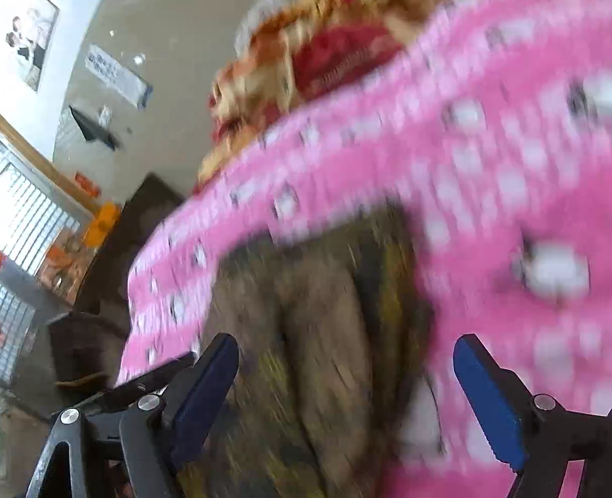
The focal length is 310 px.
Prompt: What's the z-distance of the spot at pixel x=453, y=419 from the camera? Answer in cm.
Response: Maybe 11.5 centimeters.

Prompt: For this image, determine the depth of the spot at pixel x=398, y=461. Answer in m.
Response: About 0.121 meters from the camera.

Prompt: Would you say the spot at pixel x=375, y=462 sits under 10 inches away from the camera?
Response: yes

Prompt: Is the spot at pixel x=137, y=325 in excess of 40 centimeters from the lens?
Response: yes

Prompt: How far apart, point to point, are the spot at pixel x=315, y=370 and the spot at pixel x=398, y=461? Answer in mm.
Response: Roughly 72 millimeters.

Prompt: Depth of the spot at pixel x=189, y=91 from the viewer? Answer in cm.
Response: I'd say 132.1 centimeters.

